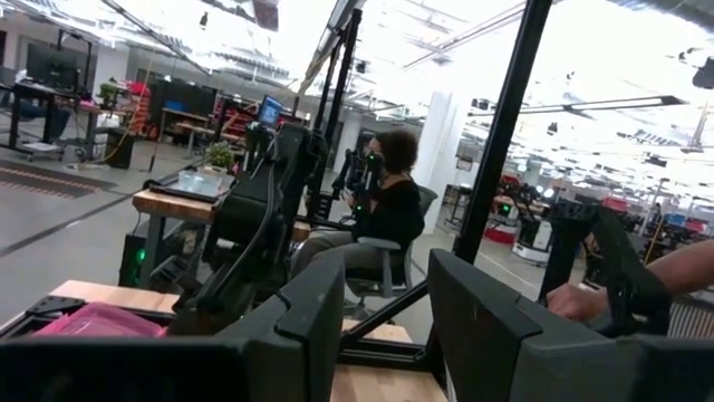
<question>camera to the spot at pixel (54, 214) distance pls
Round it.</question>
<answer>around 11 ft</answer>
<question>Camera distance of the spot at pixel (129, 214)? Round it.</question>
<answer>around 12 ft</answer>
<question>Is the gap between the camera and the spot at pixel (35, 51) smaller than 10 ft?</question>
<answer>no</answer>
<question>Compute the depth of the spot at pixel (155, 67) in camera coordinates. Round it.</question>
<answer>around 17 ft</answer>
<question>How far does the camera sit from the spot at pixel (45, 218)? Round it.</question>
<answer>around 10 ft</answer>
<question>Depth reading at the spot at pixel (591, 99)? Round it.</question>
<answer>around 15 ft</answer>
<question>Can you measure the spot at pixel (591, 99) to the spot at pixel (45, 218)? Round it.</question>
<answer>around 20 ft</answer>
